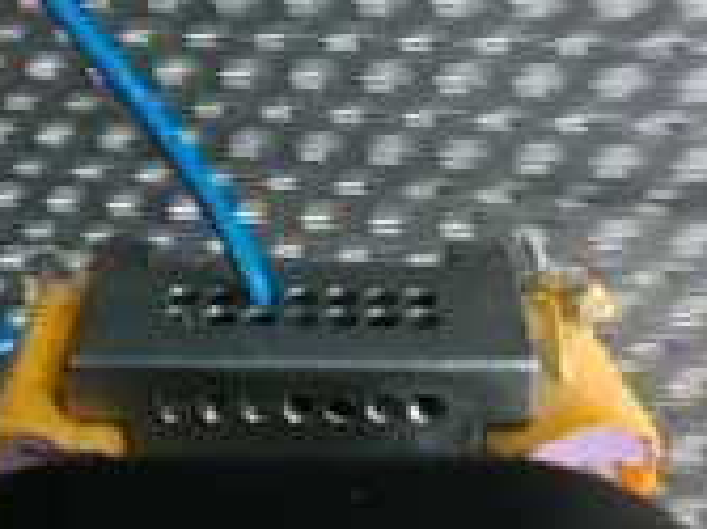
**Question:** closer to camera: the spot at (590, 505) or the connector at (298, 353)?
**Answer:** The spot at (590, 505)

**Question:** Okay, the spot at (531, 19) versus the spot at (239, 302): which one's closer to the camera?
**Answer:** The spot at (239, 302)

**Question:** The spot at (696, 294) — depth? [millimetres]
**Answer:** 357 mm

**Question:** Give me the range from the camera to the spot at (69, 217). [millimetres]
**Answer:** 406 mm

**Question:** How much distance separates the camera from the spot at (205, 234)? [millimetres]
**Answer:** 395 mm

